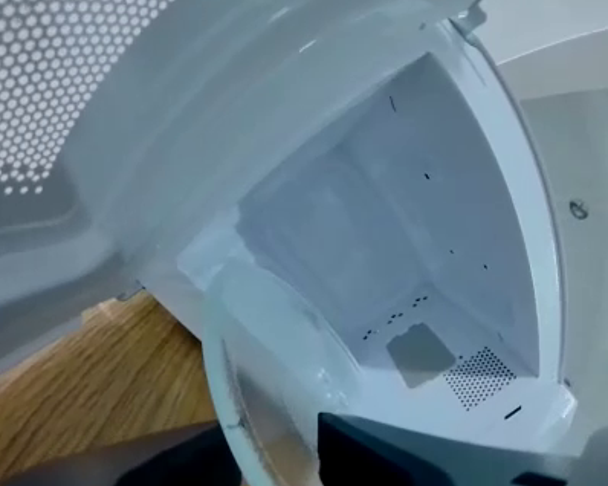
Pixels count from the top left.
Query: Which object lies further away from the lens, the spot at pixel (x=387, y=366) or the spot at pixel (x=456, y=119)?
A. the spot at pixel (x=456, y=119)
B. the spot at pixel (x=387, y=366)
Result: B.
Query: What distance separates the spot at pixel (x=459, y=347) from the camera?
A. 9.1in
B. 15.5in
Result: A.
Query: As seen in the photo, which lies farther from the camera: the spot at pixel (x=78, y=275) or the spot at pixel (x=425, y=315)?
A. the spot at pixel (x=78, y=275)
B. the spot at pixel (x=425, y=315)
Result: B.
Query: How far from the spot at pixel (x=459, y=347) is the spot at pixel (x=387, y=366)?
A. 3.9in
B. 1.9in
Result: A.
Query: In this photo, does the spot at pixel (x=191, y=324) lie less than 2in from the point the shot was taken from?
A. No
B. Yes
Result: A.
